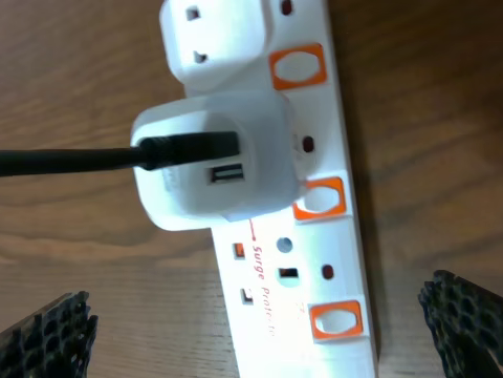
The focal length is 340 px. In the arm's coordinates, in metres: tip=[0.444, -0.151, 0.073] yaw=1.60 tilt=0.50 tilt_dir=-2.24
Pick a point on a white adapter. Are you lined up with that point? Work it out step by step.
White adapter: at (270, 158)
Going straight down, the gripper lands at: (295, 253)
Gap right in the picture: about -0.001 m
Gap up in the picture: about 0.042 m
Picture right, in the arm's axes = (cos(yaw), sin(yaw)) = (cos(1.60), sin(1.60)) = (-0.029, 1.000)
Picture up, in the arm's axes = (-sin(yaw), cos(yaw)) = (-1.000, -0.029)
Move = gap right * picture right + gap up * picture up = -0.001 * (-0.029, 1.000) + 0.042 * (-1.000, -0.029) = (-0.042, -0.002) m
Target = tip + move = (0.444, -0.151) + (-0.042, -0.002) = (0.402, -0.153) m
Distance to move = sqrt((-0.042)^2 + (-0.002)^2) = 0.042 m
Lined up (within 0.02 m)? 0.042 >= 0.02, so no
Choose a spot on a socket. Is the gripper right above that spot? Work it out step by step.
Socket: at (268, 294)
Going straight down, the gripper lands at: (295, 253)
Gap right in the picture: about -0.013 m
Gap up in the picture: about -0.022 m
Picture right, in the arm's axes = (cos(yaw), sin(yaw)) = (cos(1.60), sin(1.60)) = (-0.029, 1.000)
Picture up, in the arm's axes = (-sin(yaw), cos(yaw)) = (-1.000, -0.029)
Move = gap right * picture right + gap up * picture up = -0.013 * (-0.029, 1.000) + (-0.022) * (-1.000, -0.029) = (0.022, -0.012) m
Target = tip + move = (0.444, -0.151) + (0.022, -0.012) = (0.466, -0.163) m
Distance to move = sqrt(0.022^2 + (-0.012)^2) = 0.025 m
Lined up (within 0.02 m)? 0.025 >= 0.02, so no
